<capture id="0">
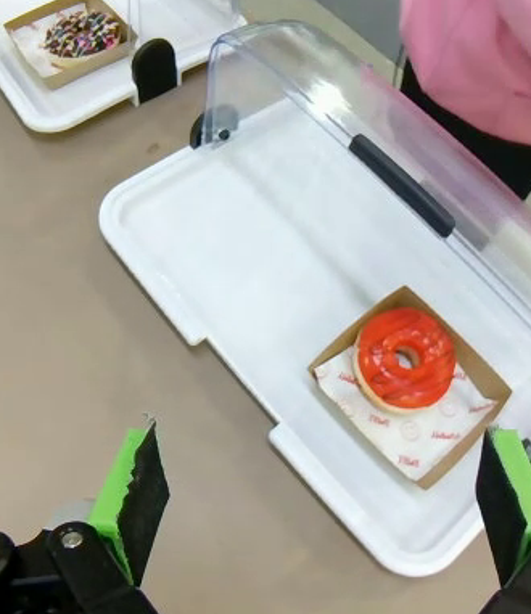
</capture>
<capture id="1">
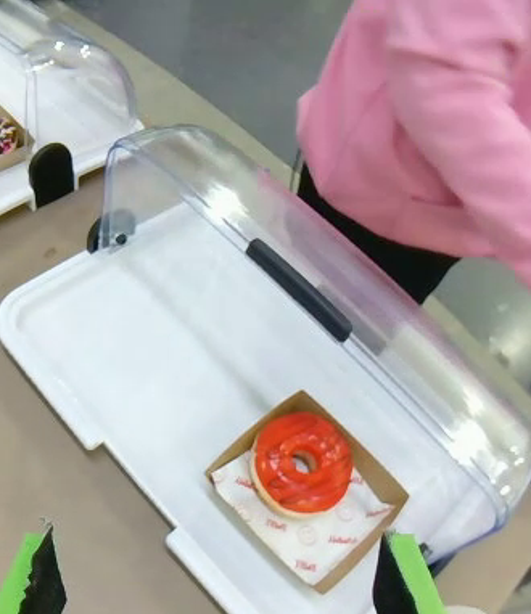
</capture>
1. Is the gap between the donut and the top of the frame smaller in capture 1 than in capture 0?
no
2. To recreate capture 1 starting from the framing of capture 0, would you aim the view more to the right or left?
right
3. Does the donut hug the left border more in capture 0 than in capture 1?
no
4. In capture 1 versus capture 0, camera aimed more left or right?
right
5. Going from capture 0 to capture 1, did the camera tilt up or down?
up
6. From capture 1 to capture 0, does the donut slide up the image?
yes
